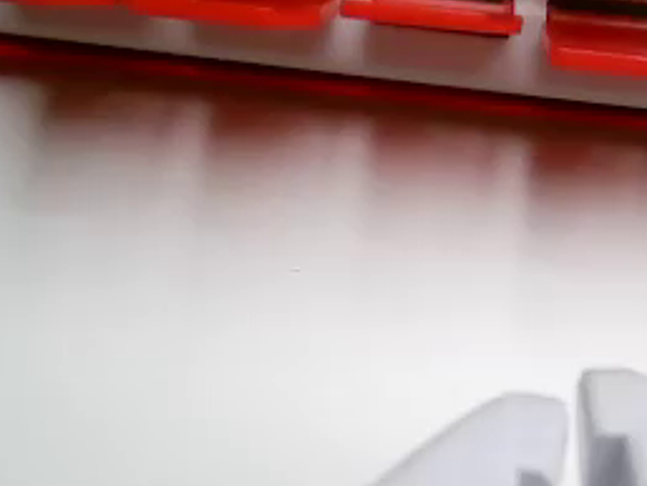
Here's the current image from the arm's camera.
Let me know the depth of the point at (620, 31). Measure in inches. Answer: 5.8
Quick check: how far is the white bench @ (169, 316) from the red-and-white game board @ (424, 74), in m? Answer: 0.065
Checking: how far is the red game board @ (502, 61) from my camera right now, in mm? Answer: 160
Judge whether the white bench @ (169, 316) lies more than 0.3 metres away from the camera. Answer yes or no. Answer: no
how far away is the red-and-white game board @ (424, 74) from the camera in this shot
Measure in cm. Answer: 16.5
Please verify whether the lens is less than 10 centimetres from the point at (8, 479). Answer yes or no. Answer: no
